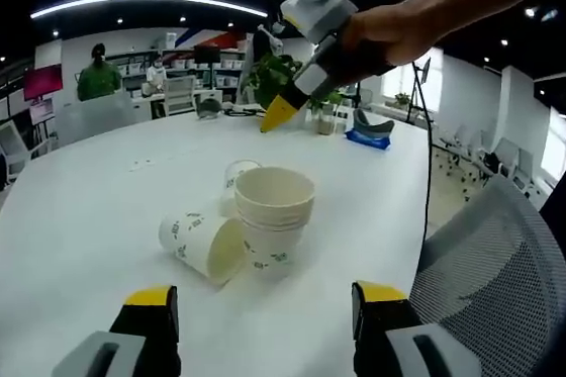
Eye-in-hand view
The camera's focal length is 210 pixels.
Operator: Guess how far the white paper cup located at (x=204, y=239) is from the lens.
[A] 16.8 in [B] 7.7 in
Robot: [B]
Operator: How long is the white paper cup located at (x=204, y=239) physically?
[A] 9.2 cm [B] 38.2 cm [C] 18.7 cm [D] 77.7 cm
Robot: [A]
